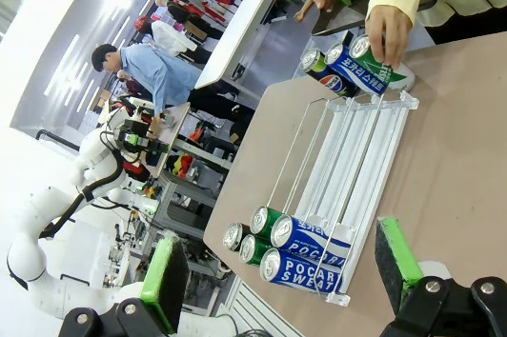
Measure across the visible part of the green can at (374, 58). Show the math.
Real size ≈ 13.8 cm
Endpoints: (353, 42), (411, 88)
Size in the image = √((411 - 353)² + (88 - 42)²) = 74 px
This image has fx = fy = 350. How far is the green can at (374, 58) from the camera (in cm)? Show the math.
Distance = focal length · real size / size in the image = 350 · 13.8 / 74 = 65.3 cm
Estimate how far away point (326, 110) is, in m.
0.832
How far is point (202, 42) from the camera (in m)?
4.151
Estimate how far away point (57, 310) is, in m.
0.652
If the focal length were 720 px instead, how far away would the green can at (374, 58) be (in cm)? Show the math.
Distance = focal length · real size / size in the image = 720 · 13.8 / 74 = 134.3 cm
